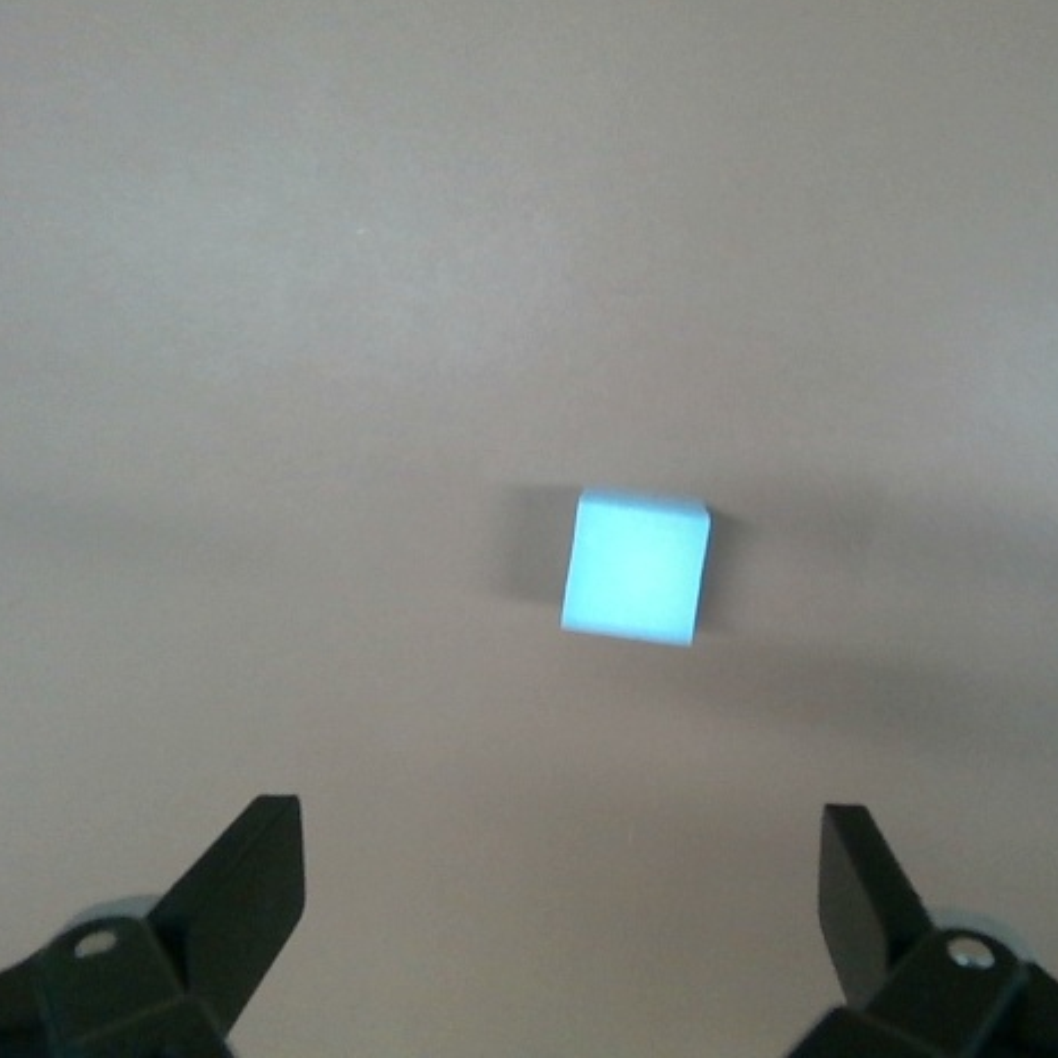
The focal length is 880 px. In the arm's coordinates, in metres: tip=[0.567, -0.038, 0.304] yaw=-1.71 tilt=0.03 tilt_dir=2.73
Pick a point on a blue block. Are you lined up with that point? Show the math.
Blue block: at (634, 571)
Going straight down, the gripper lands at: (600, 597)
Error right in the image: about 0.016 m
Error up in the image: about 0.012 m
Image right, in the arm's axes = (cos(yaw), sin(yaw)) = (cos(-1.71), sin(-1.71)) = (-0.139, -0.990)
Image up, in the arm's axes = (-sin(yaw), cos(yaw)) = (0.990, -0.139)
Move = error right * image right + error up * image up = 0.016 * (-0.139, -0.990) + 0.012 * (0.990, -0.139) = (0.010, -0.018) m
New position = tip + move = (0.567, -0.038) + (0.010, -0.018) = (0.577, -0.056) m
Length of the move = sqrt(0.010^2 + (-0.018)^2) = 0.021 m
Lined up (within 0.02 m)? 0.021 >= 0.02, so no
